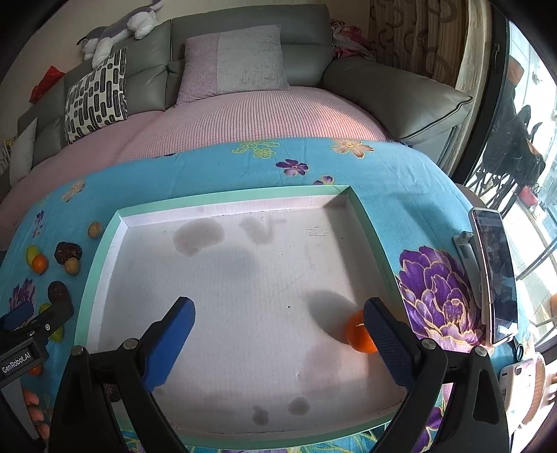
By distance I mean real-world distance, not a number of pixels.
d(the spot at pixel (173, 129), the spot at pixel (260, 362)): 52.0 centimetres
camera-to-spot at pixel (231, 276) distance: 19.1 centimetres
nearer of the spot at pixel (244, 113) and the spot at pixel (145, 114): The spot at pixel (244, 113)
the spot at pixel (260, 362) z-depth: 14.5 centimetres
